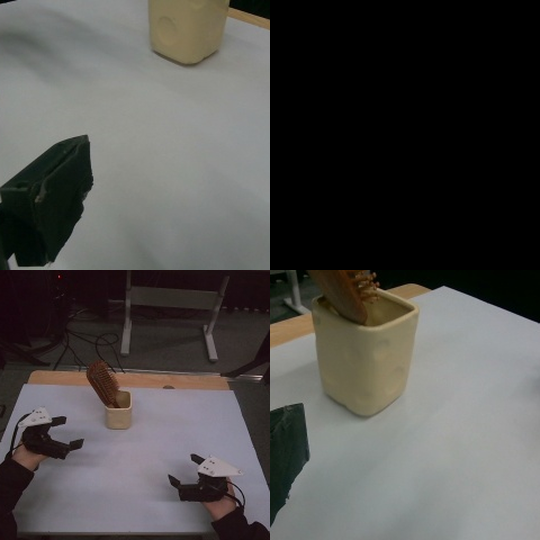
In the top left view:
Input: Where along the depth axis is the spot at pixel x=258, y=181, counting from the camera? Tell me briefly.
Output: That's 0.187m.
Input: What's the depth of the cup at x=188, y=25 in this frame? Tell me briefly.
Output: 0.267m, roughly.
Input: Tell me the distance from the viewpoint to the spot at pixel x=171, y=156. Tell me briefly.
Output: 0.214m from the camera.
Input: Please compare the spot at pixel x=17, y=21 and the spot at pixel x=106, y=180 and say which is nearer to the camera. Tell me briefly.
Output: the spot at pixel x=106, y=180
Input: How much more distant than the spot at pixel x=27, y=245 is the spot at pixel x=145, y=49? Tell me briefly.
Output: Close to 0.279m.
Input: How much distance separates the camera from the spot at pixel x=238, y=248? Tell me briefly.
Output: The camera is 0.155m from the spot at pixel x=238, y=248.
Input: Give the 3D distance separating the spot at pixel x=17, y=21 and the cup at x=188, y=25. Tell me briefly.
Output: Roughly 0.305m.
